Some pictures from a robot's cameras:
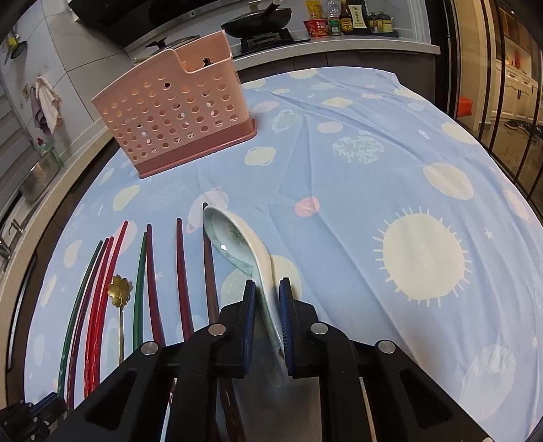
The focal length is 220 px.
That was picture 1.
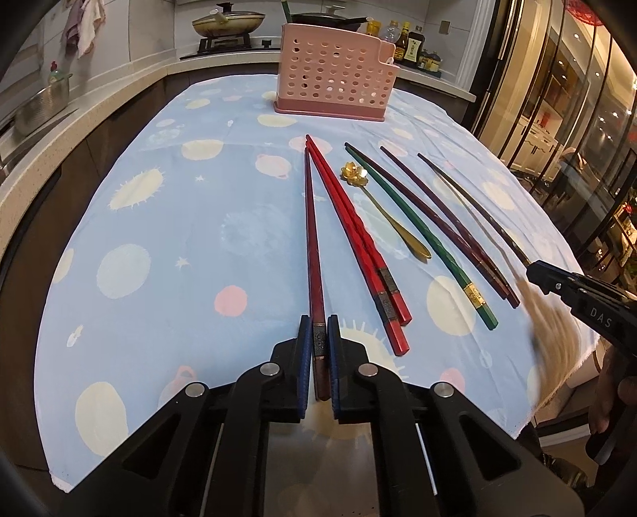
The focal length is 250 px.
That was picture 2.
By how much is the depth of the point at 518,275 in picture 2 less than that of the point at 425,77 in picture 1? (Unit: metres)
0.422
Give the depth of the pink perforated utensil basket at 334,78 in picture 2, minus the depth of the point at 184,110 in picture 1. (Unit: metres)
0.068
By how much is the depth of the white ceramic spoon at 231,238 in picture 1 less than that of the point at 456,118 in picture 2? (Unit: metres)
0.778
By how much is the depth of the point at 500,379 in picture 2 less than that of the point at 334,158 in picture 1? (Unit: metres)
0.072
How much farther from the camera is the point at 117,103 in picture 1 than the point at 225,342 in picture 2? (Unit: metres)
0.071
